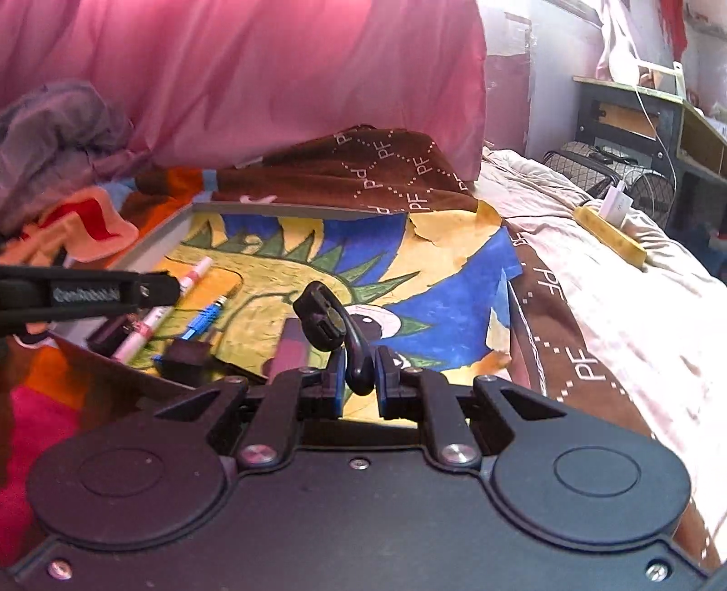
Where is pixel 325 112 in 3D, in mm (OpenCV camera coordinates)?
(-71, -330, 604)

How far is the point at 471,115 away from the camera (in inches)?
20.89

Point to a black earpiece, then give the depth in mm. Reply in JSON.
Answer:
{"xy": [332, 333], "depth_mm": 133}

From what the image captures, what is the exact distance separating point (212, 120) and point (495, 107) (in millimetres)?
711

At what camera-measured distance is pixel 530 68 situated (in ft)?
2.39

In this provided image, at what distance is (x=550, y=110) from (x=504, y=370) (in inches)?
36.98

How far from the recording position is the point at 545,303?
0.900 feet

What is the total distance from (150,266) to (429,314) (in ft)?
0.97

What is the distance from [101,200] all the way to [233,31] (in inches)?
16.94

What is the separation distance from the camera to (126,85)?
50.7cm

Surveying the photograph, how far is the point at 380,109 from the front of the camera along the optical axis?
0.61 meters

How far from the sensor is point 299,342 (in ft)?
0.72

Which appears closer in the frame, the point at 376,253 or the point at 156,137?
the point at 376,253

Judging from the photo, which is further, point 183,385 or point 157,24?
point 157,24

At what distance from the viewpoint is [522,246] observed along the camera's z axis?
34.4cm

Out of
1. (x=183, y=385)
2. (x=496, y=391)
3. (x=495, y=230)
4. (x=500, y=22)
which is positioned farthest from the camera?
(x=500, y=22)

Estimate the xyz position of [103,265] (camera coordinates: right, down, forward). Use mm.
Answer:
(-314, -20, 324)

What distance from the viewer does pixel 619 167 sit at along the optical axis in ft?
1.96
